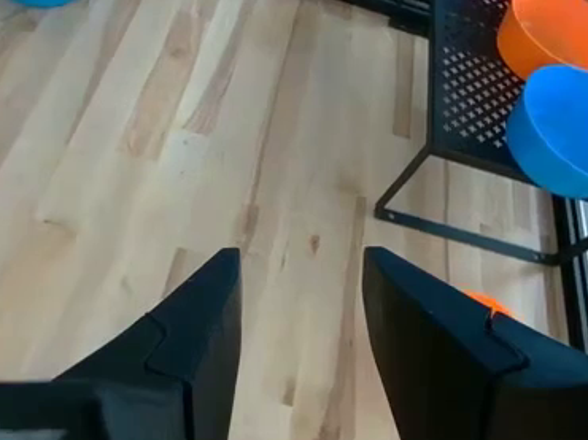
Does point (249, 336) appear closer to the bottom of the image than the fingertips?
yes
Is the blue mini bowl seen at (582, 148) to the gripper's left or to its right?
right
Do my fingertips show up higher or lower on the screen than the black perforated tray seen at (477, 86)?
lower
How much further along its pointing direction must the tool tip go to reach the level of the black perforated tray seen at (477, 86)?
approx. 38.4 cm
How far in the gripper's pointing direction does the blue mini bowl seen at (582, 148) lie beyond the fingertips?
approx. 33.7 cm
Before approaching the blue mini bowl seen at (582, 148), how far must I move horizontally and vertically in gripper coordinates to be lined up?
26.7 cm right, then 7.0 cm down
